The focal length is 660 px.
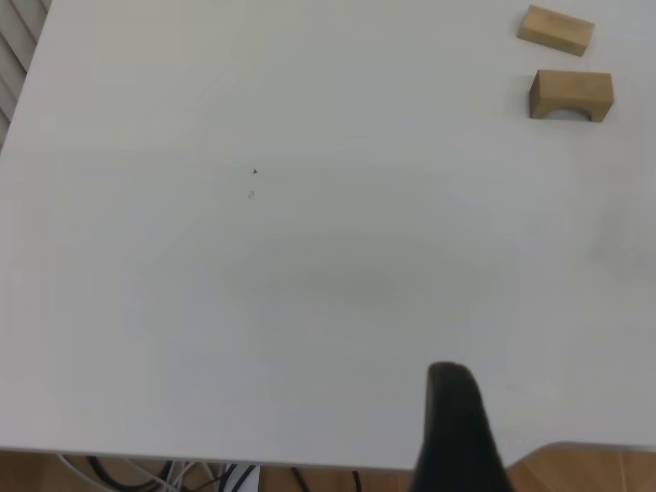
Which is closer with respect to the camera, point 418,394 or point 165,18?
point 418,394

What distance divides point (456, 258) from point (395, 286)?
54 millimetres

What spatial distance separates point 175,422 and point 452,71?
0.382 meters

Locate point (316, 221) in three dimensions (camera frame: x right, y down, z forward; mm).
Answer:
(-9, -20, 537)

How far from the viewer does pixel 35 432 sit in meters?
0.472

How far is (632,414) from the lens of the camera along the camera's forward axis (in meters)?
0.457

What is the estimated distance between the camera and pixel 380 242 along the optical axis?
52.6 cm

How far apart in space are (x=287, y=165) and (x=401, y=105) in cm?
11.7

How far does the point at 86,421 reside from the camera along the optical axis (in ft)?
1.553

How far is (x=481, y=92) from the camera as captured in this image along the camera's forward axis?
1.931 feet

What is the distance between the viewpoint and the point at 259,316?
0.502m

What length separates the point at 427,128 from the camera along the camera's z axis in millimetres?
573

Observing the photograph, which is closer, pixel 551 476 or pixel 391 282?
pixel 391 282

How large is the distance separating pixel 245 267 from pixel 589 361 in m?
0.267

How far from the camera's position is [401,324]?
495 mm

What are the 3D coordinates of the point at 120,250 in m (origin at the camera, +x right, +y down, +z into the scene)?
(-0.165, 0.004, 0.533)

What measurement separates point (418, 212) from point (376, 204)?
3.5cm

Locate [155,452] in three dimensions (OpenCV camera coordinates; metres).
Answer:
(-0.119, 0.144, 0.461)

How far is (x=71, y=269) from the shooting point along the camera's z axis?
0.527m

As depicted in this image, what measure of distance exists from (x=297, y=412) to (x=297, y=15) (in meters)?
0.379

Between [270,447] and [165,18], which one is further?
[165,18]

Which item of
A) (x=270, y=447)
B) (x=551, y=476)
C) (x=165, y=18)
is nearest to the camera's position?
(x=270, y=447)

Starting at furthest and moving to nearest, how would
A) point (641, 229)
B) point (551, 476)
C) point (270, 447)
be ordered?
point (551, 476), point (641, 229), point (270, 447)
